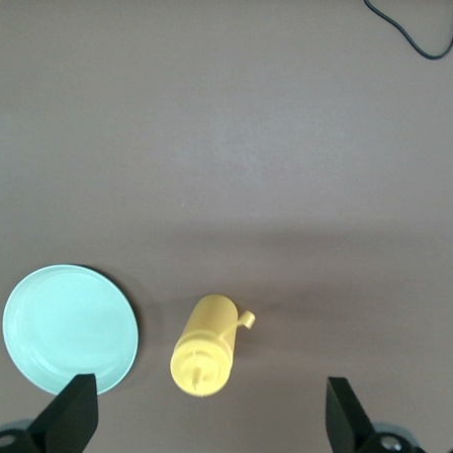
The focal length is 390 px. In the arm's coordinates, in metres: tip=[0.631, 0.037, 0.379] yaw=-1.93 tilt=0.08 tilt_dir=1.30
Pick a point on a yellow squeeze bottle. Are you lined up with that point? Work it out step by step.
Yellow squeeze bottle: pixel (203, 353)
Where the gripper would land: (251, 253)
Offset right in the image ≈ -0.043 m
Offset up in the image ≈ -0.079 m
Image right, in the arm's axes = (cos(yaw), sin(yaw)) = (cos(-1.93), sin(-1.93)) = (-0.352, -0.936)
Image up, in the arm's axes = (-sin(yaw), cos(yaw)) = (0.936, -0.352)
Move = offset right × image right + offset up × image up = -0.043 × (-0.352, -0.936) + (-0.079) × (0.936, -0.352) = (-0.059, 0.068) m
Goal = tip + move = (0.631, 0.037) + (-0.059, 0.068) = (0.572, 0.105) m
Length of the move = √((-0.059)² + 0.068²) = 0.090 m
Lined up (within 0.02 m)? 0.090 ≥ 0.02, so no
